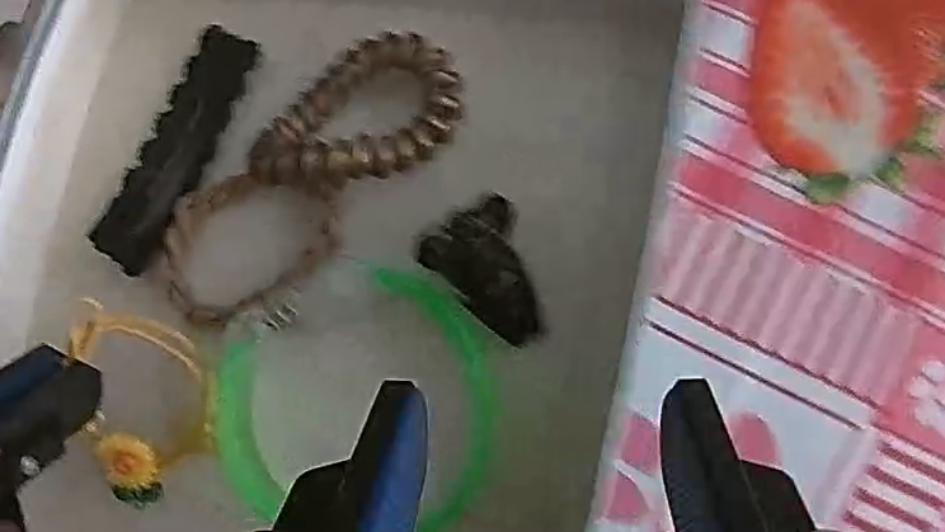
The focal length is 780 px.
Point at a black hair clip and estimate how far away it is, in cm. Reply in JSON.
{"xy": [471, 250], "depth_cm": 18.4}
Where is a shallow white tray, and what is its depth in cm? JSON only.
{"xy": [563, 43], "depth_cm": 20.7}
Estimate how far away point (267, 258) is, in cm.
21.0
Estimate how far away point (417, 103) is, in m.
0.21
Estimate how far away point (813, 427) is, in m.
0.18
